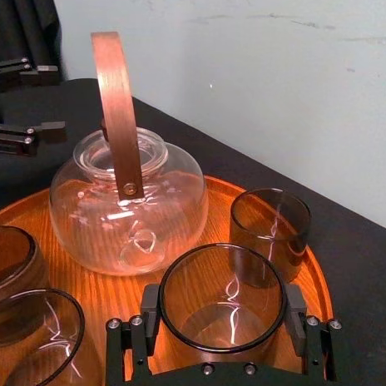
1. Give the depth of pixel (142, 375) relative to the camera. Report lengths in centimetres.
13.5 cm
2. From where this photo was taken, how far away is pixel (46, 132)? Report lengths in centimetres.
28.5 cm
3. Which is further off, pixel (4, 57) or pixel (196, 151)?
Pixel (4, 57)
4. Tell me: pixel (13, 304) or pixel (354, 250), which is nearer the camera?
Pixel (13, 304)
5. If you measured straight from pixel (13, 304) to pixel (4, 57) with a ruler, what would you get? Report lengths in centimetres.
88.1 cm
6. What's the depth of pixel (40, 188) in this frame? Report lengths in centimetres.
41.8 cm
7. How far is it from pixel (40, 188) over to pixel (46, 132)? Report lengths in centimetres.
15.5 cm
8. What distance separates pixel (354, 250) from pixel (142, 375)? Report lengths in centimetres.
25.2 cm
